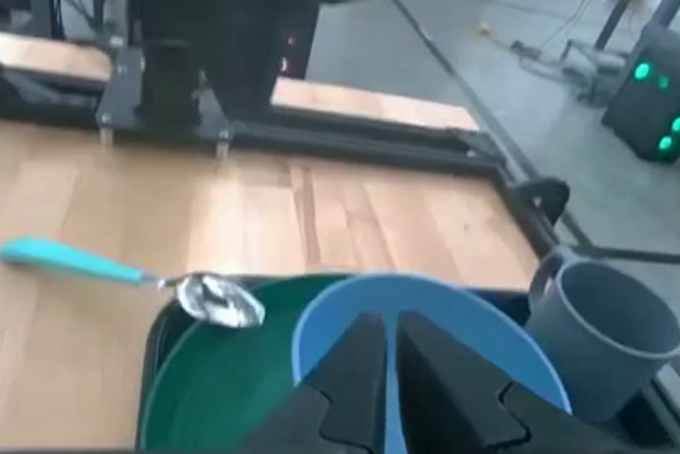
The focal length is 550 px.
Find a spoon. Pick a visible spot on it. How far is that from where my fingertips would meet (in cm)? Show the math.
Where the fingertips would meet: at (397, 346), depth ≈ 10.9 cm
Spoon: at (215, 297), depth ≈ 35.8 cm
Forward = object depth - fingertip depth = 35.8 - 10.9 = 24.9 cm
Right of the fingertips ≈ -9.4 cm
Down from the fingertips ≈ 1.1 cm
Straight-line distance = sqrt(forward^2 + right^2 + down^2) = sqrt(24.9^2 + (-9.4)^2 + 1.1^2) = 26.6 cm
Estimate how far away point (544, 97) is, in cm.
341.3
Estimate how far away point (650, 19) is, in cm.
330.2
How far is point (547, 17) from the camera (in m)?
4.342
